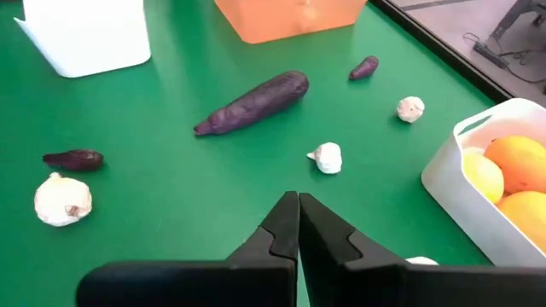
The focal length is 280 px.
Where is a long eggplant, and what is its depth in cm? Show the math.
Position in the image: (252, 101)
Edge pixels: (198, 136), (307, 78)
Apparent size = √((307 - 198)² + (136 - 78)²) = 123 px
True size ≈ 15.8 cm
Distance = focal length × true size / apparent size = 280 × 15.8 / 123 = 36.0 cm
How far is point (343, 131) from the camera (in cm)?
36.5
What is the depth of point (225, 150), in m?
0.329
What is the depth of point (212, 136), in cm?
33.9
